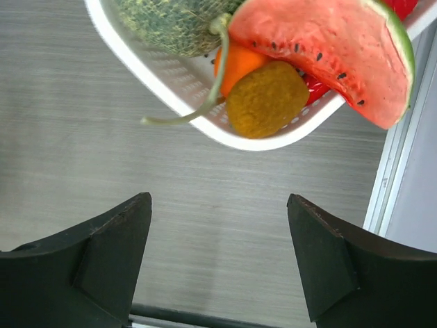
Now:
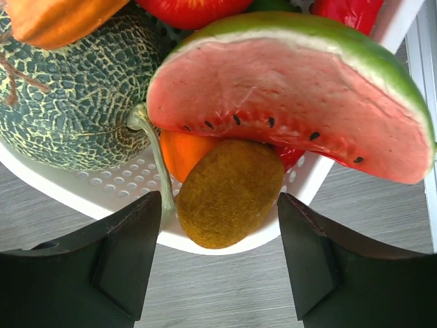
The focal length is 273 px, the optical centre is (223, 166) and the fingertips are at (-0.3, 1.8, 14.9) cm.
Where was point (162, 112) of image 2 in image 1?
[243, 24]
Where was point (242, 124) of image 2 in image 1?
[298, 52]
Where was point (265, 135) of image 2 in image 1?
[309, 66]
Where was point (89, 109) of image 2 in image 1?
out of view
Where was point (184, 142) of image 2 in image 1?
[243, 56]
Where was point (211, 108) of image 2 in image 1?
[282, 33]
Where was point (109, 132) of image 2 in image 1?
[202, 21]
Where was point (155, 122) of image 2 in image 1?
[232, 32]
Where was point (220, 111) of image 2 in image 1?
[288, 37]
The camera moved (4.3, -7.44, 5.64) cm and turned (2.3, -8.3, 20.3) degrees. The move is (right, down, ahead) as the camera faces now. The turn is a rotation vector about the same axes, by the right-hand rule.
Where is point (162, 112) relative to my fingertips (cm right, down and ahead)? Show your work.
In image 1: (243, 24)
Lens distortion: small
Without the rotation = (243, 24) rotated by (-2.3, 8.3, -20.3) degrees = (233, 31)
Parallax in y = 31 - 112 = -81 px
Pixels from centre = 31 - 166 = -135 px
Depth = (focal length × move down - pixels from centre × move ahead) / parallax = (273 × (-7.44) - (-135) × 5.64) / (-81) = (-2031.12 - (-761.4)) / (-81) = -1269.72 / (-81) = 15.7 cm
Right of the camera = (x - centre x) × depth / focal length = (162 - 223) × 15.7 / 273 = -3.5 cm
Down from the camera = (y - centre y) × depth / focal length = (112 - 166) × 15.7 / 273 = -3.1 cm
Offset = (right, down, depth) - fingertips = (-3.5, -3.1, 15.7) - (-0.3, 1.8, 14.9) = (-3.2, -4.9, 0.8) cm
Between the fingers? no
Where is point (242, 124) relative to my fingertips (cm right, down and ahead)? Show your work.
In image 1: (298, 52)
Lens distortion: small
Without the rotation = (298, 52) rotated by (-2.3, 8.3, -20.3) degrees = (296, 34)
Parallax in y = 34 - 124 = -90 px
Pixels from centre = 34 - 166 = -132 px
Depth = (focal length × move down - pixels from centre × move ahead) / parallax = (273 × (-7.44) - (-132) × 5.64) / (-90) = (-2031.12 - (-744.48)) / (-90) = -1286.64 / (-90) = 14.3 cm
Right of the camera = (x - centre x) × depth / focal length = (242 - 223) × 14.3 / 273 = 1.0 cm
Down from the camera = (y - centre y) × depth / focal length = (124 - 166) × 14.3 / 273 = -2.2 cm
Offset = (right, down, depth) - fingertips = (1.0, -2.2, 14.3) - (-0.3, 1.8, 14.9) = (1.3, -4.0, -0.6) cm
Between the fingers? no
